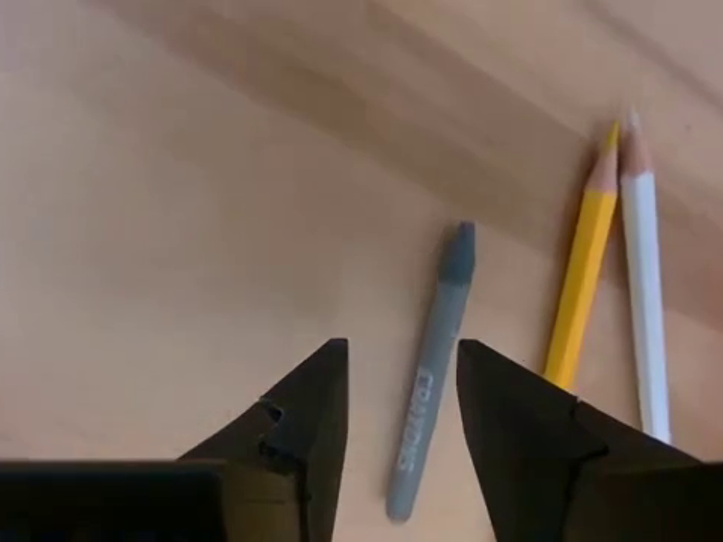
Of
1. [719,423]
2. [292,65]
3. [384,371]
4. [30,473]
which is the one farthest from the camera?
[719,423]

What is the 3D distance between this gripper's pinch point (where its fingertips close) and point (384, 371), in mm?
21

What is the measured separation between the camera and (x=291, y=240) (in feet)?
0.369

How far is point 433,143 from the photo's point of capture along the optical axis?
0.357ft

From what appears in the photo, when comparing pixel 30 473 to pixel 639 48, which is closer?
pixel 30 473

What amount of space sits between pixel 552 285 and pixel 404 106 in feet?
0.195

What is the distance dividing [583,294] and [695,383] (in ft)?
0.187

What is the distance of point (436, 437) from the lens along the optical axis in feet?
0.457

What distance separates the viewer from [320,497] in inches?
2.77

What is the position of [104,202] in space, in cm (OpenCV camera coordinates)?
(-5.5, -1.5, 10.4)

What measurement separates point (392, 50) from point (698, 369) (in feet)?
0.415

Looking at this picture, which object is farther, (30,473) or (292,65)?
(292,65)

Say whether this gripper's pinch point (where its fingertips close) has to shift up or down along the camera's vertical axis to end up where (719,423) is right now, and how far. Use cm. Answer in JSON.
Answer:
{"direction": "down", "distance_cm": 2.9}

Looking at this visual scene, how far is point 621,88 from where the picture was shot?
0.110 meters

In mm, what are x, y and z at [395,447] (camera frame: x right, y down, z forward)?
(10, 50, 138)

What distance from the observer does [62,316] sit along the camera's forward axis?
11.2 centimetres

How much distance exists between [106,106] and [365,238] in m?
0.060

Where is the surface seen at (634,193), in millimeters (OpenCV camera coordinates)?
(65, -18, 116)

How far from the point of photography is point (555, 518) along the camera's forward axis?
0.214 feet

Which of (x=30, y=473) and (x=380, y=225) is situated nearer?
(x=30, y=473)

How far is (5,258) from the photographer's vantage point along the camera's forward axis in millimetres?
106

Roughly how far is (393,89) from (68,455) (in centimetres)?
12.2

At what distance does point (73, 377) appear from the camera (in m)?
0.118

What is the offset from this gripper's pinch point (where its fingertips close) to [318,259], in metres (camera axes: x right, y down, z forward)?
(-0.021, -0.022, 0.006)

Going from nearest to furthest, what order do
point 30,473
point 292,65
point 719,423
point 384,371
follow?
point 30,473
point 292,65
point 384,371
point 719,423

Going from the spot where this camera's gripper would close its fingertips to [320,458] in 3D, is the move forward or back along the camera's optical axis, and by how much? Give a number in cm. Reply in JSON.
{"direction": "back", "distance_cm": 4.1}

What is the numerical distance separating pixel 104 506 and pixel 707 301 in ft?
0.499
